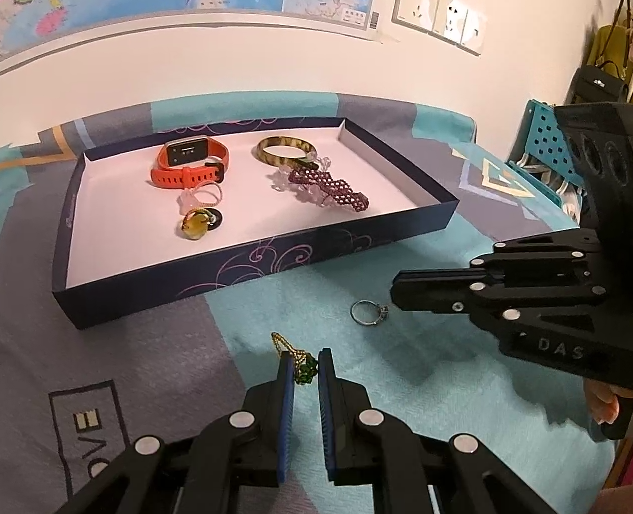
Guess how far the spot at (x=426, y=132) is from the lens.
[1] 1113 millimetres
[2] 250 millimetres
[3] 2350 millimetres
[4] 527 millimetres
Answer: 4
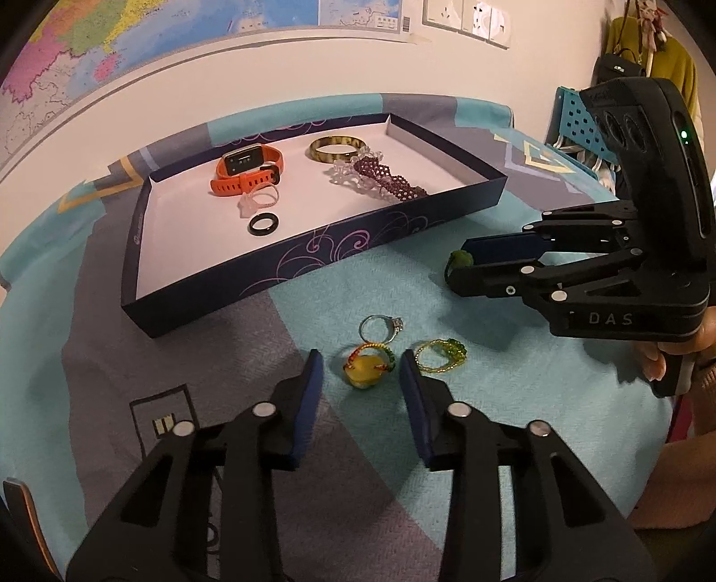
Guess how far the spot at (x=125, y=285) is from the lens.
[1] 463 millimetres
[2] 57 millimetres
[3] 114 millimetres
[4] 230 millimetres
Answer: 3
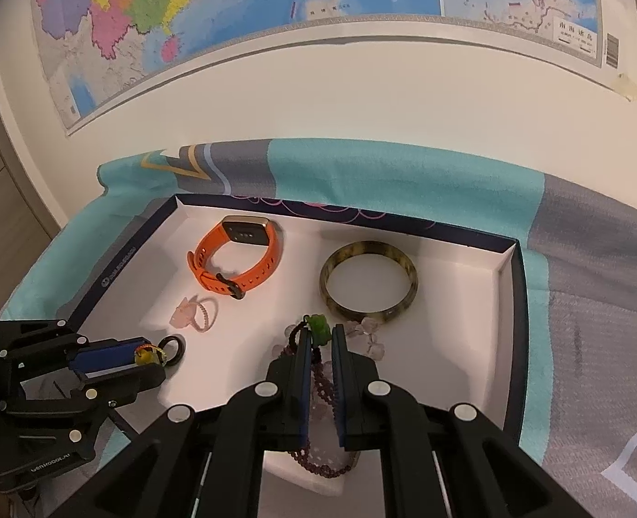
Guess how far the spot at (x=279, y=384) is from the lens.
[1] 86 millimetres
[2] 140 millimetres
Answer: 1
